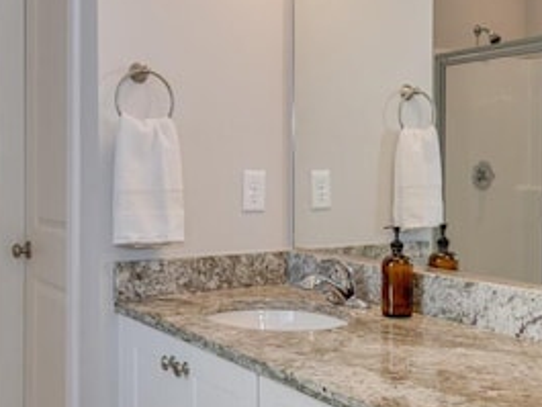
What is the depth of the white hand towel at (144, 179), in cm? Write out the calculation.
Edges: (149, 118), (148, 245)
True size ≈ 31.3 cm
Size in the image = √((149 - 148)² + (245 - 118)²) = 127 px
Focal length ≈ 740 px
Distance = focal length · true size / size in the image = 740 · 31.3 / 127 = 182.4 cm
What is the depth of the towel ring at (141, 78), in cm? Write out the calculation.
Edges: (113, 95), (174, 94)
True size ≈ 15.5 cm
Size in the image = √((174 - 113)² + (95 - 94)²) = 61 px
Distance = focal length · true size / size in the image = 740 · 15.5 / 61 = 188.0 cm
